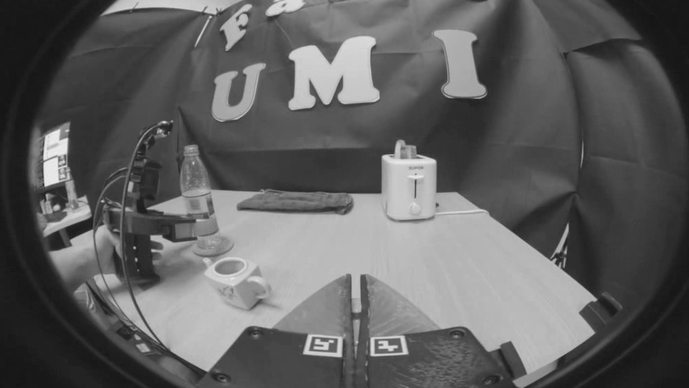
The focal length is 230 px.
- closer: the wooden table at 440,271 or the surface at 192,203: the wooden table at 440,271
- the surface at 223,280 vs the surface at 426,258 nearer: the surface at 223,280
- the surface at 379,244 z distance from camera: 415 millimetres
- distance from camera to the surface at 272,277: 302 millimetres
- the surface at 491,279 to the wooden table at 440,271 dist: 82 millimetres
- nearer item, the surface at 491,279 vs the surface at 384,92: the surface at 491,279
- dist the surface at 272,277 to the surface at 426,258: 249 millimetres
